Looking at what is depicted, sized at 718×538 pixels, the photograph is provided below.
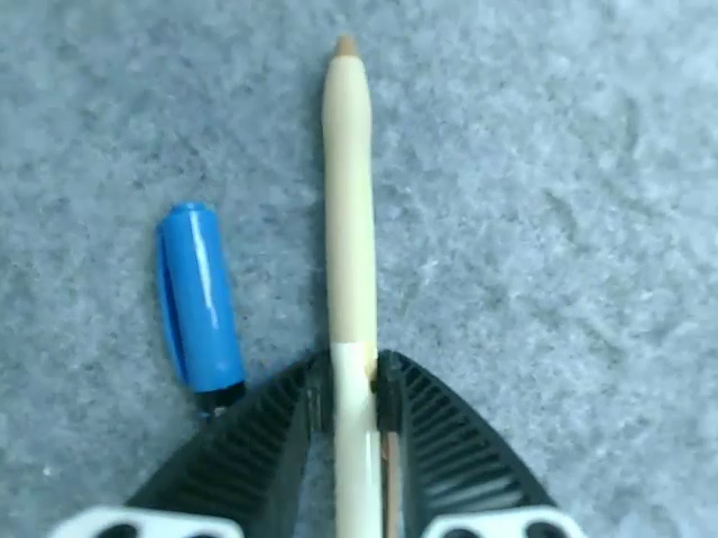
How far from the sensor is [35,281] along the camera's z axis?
4.94 inches

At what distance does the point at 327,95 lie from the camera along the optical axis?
0.404 ft

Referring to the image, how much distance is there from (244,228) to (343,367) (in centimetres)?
4.4

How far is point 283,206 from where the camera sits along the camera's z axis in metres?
0.129

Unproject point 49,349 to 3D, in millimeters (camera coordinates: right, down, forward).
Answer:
(-81, 20, 127)

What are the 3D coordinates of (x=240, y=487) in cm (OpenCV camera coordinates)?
(-2.2, 3.6, 8.5)

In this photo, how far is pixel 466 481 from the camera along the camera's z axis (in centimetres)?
8.6

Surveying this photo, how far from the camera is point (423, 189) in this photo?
131mm

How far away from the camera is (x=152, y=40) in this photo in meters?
0.125

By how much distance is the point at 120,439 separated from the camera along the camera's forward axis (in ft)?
0.424

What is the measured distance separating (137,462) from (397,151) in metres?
0.104

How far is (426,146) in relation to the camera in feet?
0.427

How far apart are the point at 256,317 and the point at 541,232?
0.077 m

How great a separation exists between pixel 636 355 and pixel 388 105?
0.093m

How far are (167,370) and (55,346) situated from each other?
28 mm

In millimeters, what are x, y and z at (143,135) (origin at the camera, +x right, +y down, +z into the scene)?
(-57, -33, 126)

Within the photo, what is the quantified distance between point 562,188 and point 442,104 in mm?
38

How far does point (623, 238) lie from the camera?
13.4 cm
